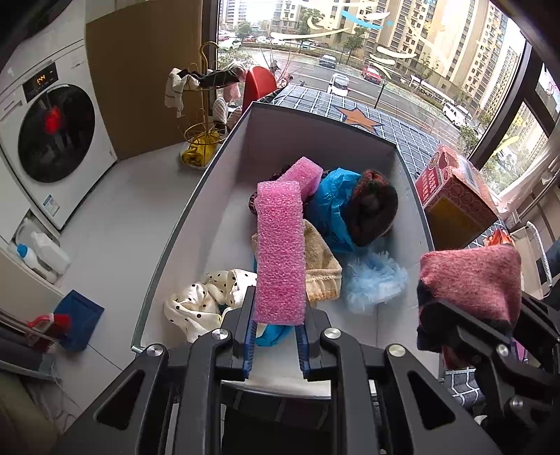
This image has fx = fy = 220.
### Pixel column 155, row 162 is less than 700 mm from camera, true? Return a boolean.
False

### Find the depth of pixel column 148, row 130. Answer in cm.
About 98.8 cm

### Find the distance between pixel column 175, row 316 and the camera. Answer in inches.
About 4.6 in

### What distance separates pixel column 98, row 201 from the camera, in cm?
About 89.0 cm

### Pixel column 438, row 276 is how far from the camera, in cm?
About 8.3 cm

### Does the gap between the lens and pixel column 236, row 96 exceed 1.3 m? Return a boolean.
False

